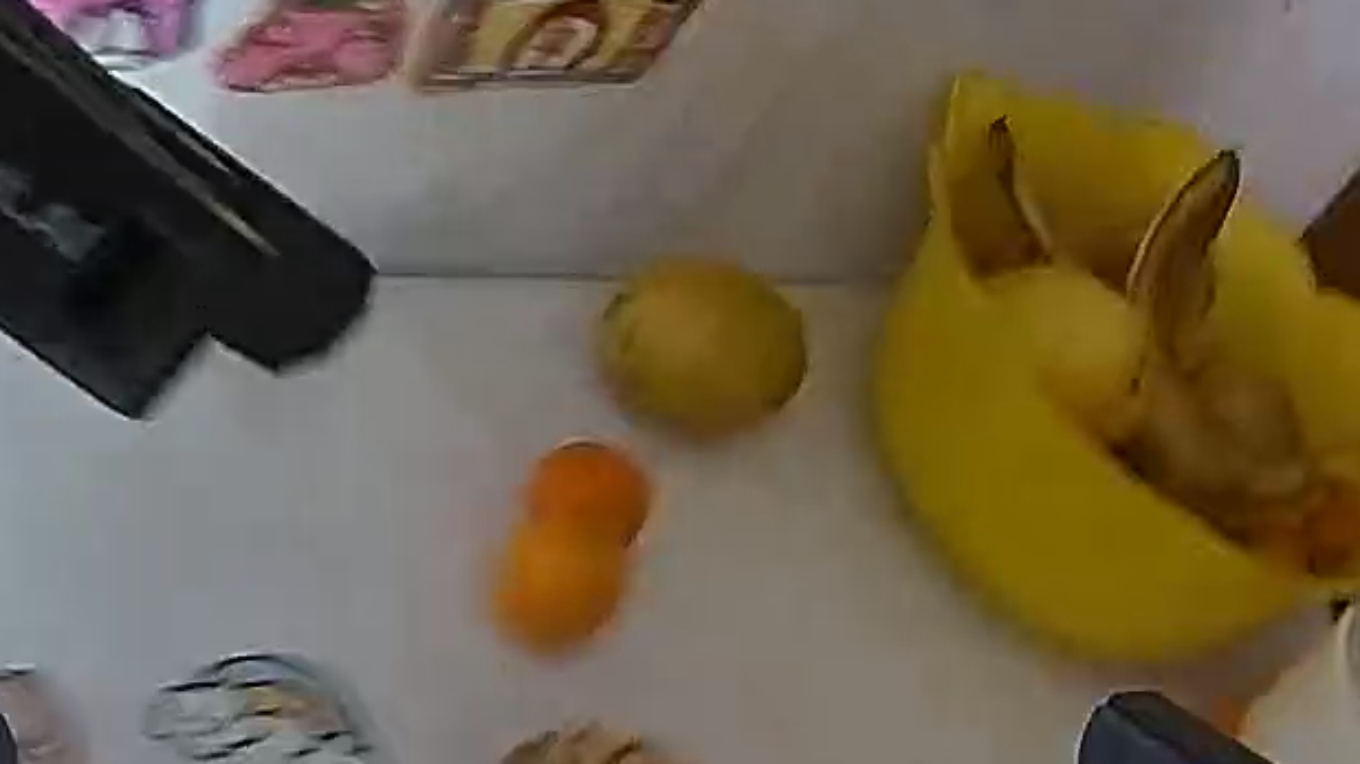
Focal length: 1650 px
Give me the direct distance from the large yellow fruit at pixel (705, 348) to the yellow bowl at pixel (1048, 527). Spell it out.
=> four inches
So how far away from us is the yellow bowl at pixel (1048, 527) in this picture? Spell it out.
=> eighteen inches
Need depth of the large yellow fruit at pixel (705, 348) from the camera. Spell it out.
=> nineteen inches
